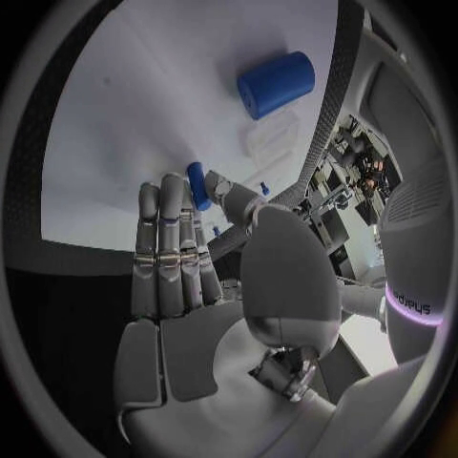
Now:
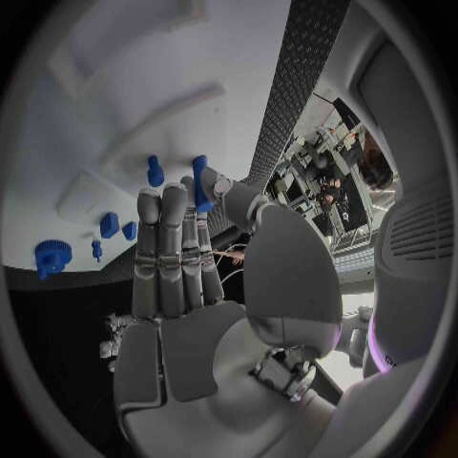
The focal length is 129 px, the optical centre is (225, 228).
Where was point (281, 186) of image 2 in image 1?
[321, 177]
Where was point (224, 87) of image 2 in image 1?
[292, 149]
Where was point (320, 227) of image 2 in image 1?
[363, 216]
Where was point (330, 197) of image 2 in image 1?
[371, 183]
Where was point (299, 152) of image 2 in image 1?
[335, 138]
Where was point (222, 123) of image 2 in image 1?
[290, 162]
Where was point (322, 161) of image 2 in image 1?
[358, 145]
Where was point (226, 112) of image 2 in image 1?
[292, 157]
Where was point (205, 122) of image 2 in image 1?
[284, 164]
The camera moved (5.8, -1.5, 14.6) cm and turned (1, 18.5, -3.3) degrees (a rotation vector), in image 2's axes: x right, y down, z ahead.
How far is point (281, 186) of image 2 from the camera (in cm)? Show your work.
Same point in image 1: (321, 177)
Lens distortion: too large to triangulate
Depth ≈ 134.7 cm
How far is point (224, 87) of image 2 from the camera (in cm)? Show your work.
Same point in image 1: (292, 149)
Lens distortion: too large to triangulate
Depth ≈ 7.8 cm
